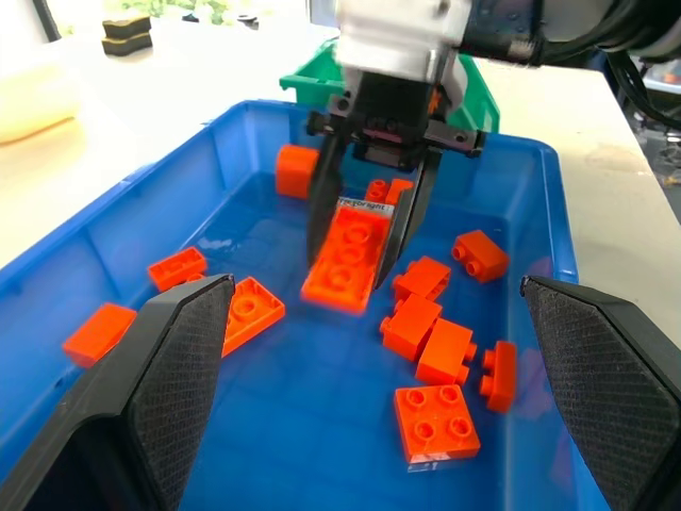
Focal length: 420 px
- long orange brick in view: Yes
- measured depth of the point at column 314, row 463: 17.6 centimetres
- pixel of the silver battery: Silver battery not found
